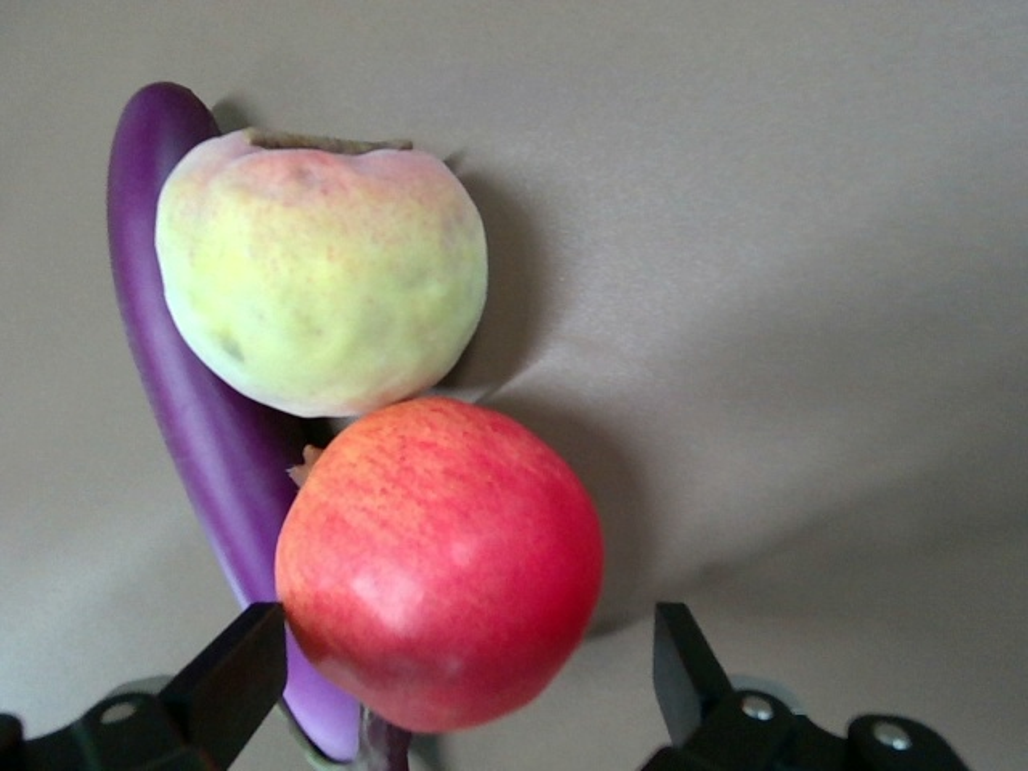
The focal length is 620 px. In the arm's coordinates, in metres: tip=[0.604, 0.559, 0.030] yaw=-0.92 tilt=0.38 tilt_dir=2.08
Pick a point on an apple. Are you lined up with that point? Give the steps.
Apple: pixel (442, 562)
Going straight down, the gripper lands at: (477, 614)
Error right in the picture: about 0.009 m (as if seen from straight overhead; perspective puts the point's pixel left of the landing spot)
Error up in the picture: about 0.026 m
Picture right, in the arm's axes = (cos(yaw), sin(yaw)) = (cos(-0.92), sin(-0.92)) = (0.606, -0.796)
Picture up, in the arm's axes = (-sin(yaw), cos(yaw)) = (0.796, 0.606)
Move = error right * picture right + error up * picture up = 0.009 * (0.606, -0.796) + 0.026 * (0.796, 0.606) = (0.026, 0.009) m
Target = tip + move = (0.604, 0.559) + (0.026, 0.009) = (0.630, 0.568) m
Length of the move = sqrt(0.026^2 + 0.009^2) = 0.028 m
Lined up (within 0.02 m)? 0.028 >= 0.02, so no
